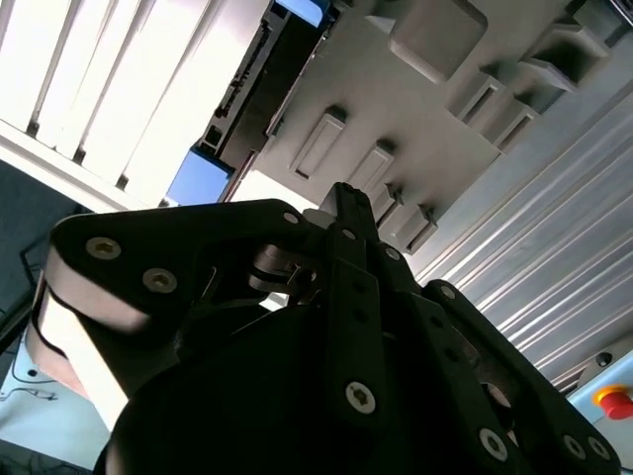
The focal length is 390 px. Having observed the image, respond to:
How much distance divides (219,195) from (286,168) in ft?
0.519

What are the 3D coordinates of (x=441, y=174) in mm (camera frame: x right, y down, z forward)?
(104, -50, 324)

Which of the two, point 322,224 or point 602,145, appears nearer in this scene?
point 322,224

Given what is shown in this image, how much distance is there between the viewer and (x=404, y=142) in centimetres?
31.1

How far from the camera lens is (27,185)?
3.994ft

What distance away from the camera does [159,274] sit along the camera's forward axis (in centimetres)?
8.0

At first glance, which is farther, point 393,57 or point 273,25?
point 393,57

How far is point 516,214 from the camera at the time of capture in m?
0.347

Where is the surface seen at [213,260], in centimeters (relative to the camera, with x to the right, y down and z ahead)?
(-2.6, 0.7, 10.0)

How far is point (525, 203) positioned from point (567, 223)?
47 mm

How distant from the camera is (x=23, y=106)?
31.0 cm

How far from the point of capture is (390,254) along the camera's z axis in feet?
0.410

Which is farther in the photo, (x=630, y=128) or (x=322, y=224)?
(x=630, y=128)

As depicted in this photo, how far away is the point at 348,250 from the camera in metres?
0.114

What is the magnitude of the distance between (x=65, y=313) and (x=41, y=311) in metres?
0.012

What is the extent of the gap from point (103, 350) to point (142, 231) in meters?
0.027

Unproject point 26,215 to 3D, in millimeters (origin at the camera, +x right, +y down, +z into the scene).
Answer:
(-958, -66, 1281)

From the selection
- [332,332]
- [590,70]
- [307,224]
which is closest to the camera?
[332,332]

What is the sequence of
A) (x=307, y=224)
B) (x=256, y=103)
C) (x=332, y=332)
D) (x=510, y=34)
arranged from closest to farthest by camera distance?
1. (x=332, y=332)
2. (x=307, y=224)
3. (x=256, y=103)
4. (x=510, y=34)

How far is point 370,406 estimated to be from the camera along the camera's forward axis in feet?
0.219

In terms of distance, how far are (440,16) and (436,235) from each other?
0.239 metres

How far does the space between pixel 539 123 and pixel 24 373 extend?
1897 mm

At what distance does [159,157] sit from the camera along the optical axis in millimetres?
330
